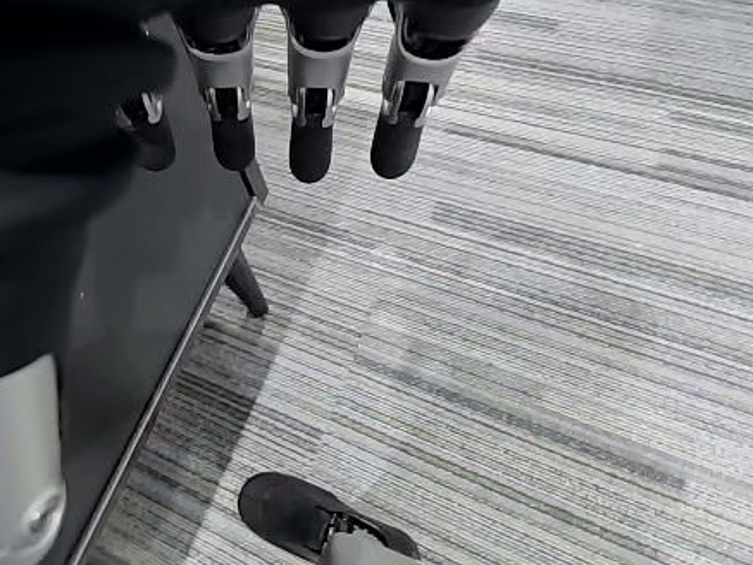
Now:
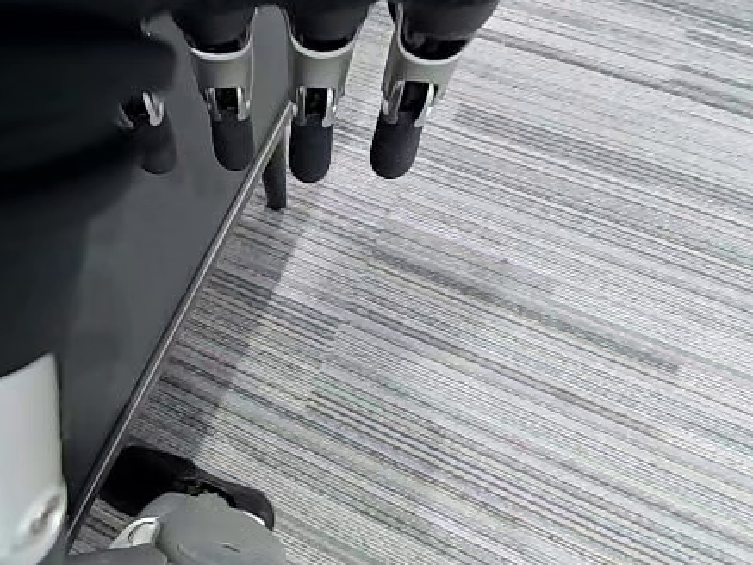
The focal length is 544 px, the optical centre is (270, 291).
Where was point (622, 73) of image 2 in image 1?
[604, 161]
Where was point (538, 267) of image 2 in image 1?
[526, 371]
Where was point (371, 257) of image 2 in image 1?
[352, 363]
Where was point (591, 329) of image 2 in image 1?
[587, 440]
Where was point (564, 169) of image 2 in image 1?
[547, 265]
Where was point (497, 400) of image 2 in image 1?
[488, 520]
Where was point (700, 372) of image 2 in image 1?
[710, 488]
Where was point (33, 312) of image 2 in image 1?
on the gripper
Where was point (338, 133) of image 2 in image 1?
[317, 237]
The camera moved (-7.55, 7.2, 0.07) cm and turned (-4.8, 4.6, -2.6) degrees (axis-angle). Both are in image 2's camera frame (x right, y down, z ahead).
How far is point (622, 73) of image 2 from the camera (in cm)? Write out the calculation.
Same point in image 1: (604, 161)
Lens distortion: small
With the camera's turn undone = (604, 161) rotated by (4.8, -4.6, 2.6) degrees = (559, 133)
Shift in x = 559 - 622 = -63 px
Pixels from centre = 559 - 270 = 289 px
Depth = (focal length * move right - pixels from centre * move ahead) / shift = (544 * (-7.55) - 289 * 0.07) / (-63) = (-4107.2 - 20.23) / (-63) = -4127.43 / (-63) = 65.5 cm
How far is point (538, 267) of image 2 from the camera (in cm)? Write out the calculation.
Same point in image 1: (526, 371)
Lens distortion: small
With the camera's turn undone = (526, 371) rotated by (4.8, -4.6, 2.6) degrees = (470, 333)
Shift in x = 470 - 538 = -68 px
Pixels from centre = 470 - 270 = 200 px
Depth = (focal length * move right - pixels from centre * move ahead) / shift = (544 * (-7.55) - 200 * 0.07) / (-68) = (-4107.2 - 14) / (-68) = -4121.2 / (-68) = 60.6 cm
